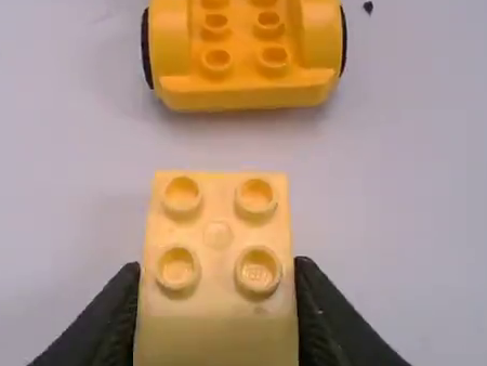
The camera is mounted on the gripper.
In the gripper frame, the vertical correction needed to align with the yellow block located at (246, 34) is 42 mm up.
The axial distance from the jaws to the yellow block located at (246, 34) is 62 mm.
